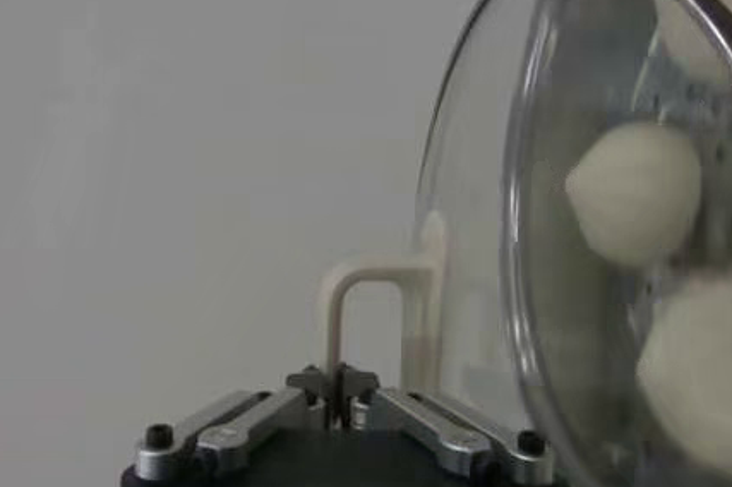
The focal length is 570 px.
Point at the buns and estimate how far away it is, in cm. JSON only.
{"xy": [635, 194], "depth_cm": 28.1}
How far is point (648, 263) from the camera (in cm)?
28.7
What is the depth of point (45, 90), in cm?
50.9
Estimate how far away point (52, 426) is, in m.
0.53
